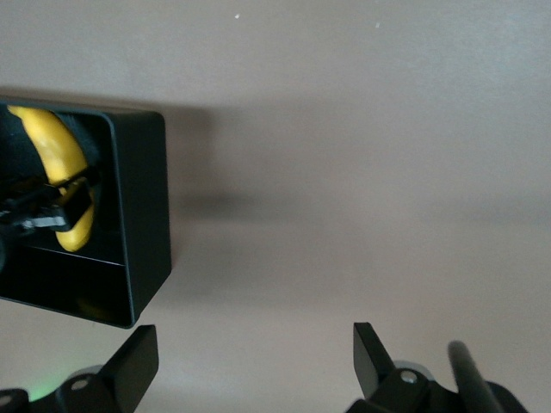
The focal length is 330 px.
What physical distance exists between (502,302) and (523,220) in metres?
0.099

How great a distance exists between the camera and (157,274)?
0.406 m

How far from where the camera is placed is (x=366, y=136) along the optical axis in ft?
1.128

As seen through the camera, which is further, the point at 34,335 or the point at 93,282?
the point at 34,335

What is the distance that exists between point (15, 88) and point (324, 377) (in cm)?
55.2

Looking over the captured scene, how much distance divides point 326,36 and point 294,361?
0.411 meters

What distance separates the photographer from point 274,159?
375 millimetres

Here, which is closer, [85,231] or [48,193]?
[48,193]

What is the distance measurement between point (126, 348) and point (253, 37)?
1.018 ft

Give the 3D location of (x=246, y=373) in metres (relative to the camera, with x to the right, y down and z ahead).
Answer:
(-0.046, 0.249, 0.496)

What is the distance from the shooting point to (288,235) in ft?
1.321

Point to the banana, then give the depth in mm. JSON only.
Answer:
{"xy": [60, 172], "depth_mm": 358}

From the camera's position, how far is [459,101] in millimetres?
314

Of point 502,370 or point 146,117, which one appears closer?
point 146,117

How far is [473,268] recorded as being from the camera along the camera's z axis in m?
0.365

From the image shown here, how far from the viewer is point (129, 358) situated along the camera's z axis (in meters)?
0.122

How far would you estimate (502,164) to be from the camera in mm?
323

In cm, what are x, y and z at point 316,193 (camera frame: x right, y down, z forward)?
(4.4, -1.7, 37.7)
